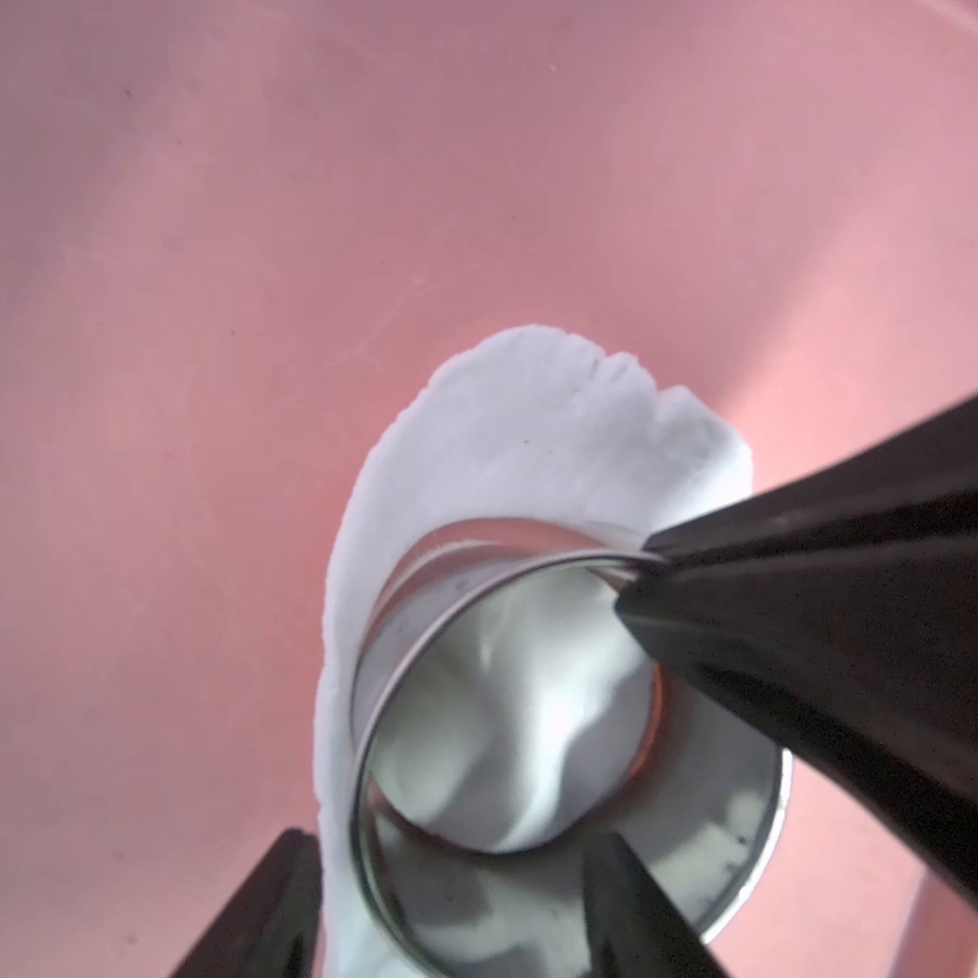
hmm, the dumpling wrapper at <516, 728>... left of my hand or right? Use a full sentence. With the gripper as reference, the dumpling wrapper at <516, 728> sits to the right.
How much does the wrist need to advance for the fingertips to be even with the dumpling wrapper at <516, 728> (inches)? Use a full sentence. Counting only the direction the gripper points, the dumpling wrapper at <516, 728> is ahead of the jaw tips by 1.0 inches.
